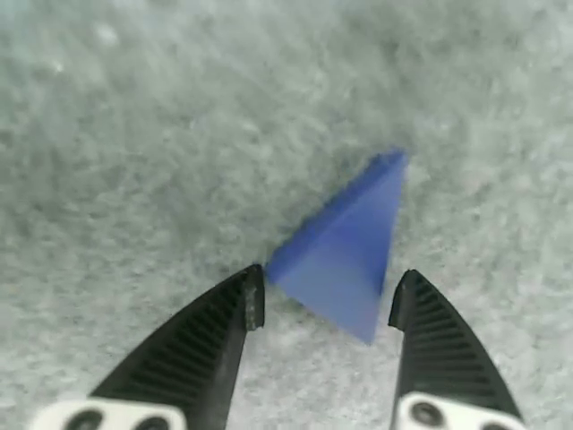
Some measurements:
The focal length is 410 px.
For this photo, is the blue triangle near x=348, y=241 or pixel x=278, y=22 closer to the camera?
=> pixel x=278, y=22
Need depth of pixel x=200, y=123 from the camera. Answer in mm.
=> 94mm
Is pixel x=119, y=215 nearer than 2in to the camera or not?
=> no
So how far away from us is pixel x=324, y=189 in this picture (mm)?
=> 114mm
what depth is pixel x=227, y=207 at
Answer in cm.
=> 11.0cm
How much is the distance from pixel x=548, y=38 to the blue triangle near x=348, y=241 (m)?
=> 0.074m
